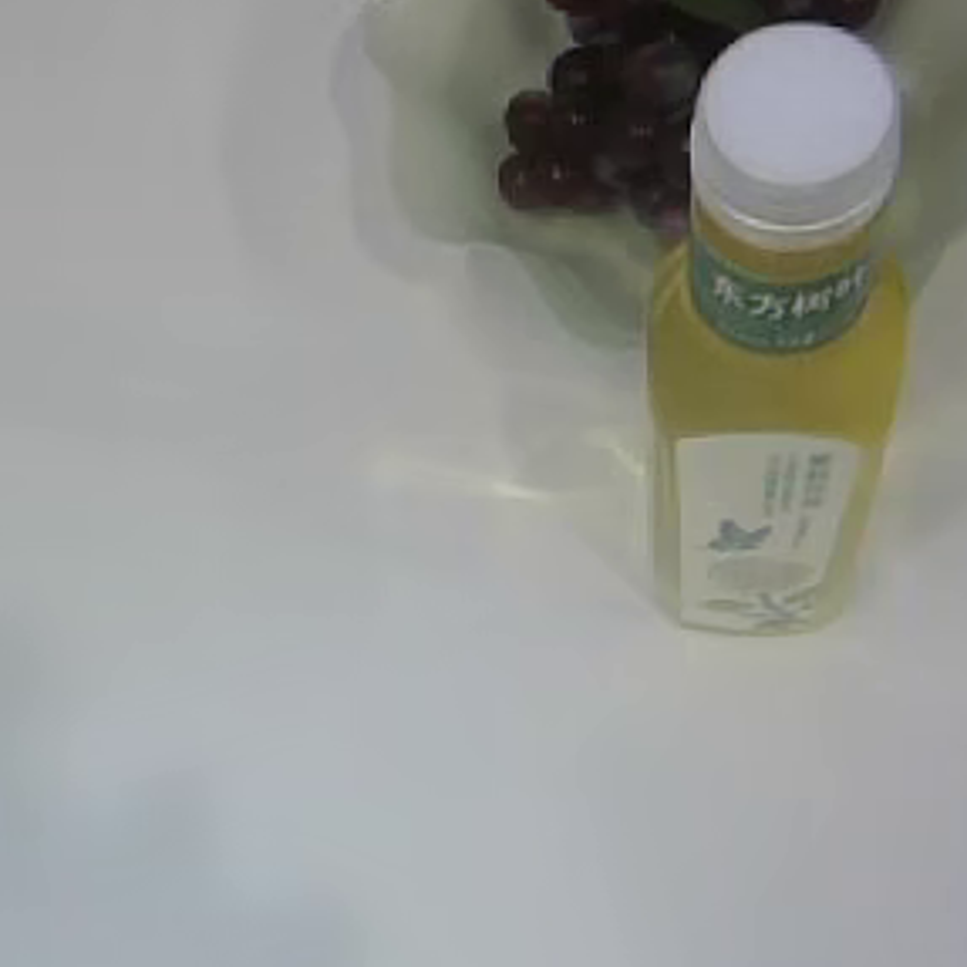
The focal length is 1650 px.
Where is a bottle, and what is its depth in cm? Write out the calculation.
Pixel: (776, 325)
Edge pixels: (648, 328), (904, 328)
Size in pixels = 904 - 648 = 256 px
True size ≈ 5.8 cm
Distance from the camera = focal length * true size / size in pixels = 1650 * 5.8 / 256 = 37.4 cm
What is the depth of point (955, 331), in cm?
52.7
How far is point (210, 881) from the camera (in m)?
0.48
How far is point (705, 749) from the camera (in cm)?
48.5
